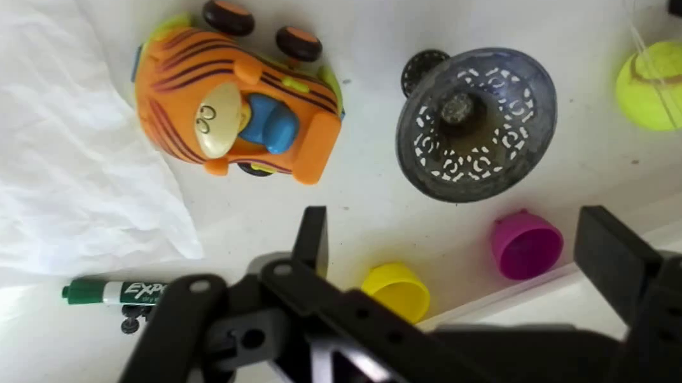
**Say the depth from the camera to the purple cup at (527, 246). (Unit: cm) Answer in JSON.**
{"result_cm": 41.3}

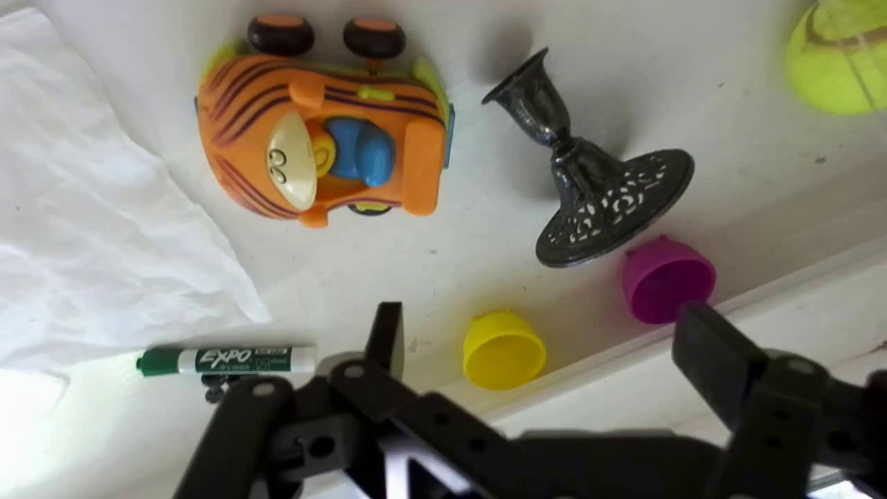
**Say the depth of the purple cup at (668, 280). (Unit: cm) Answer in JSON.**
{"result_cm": 35.9}

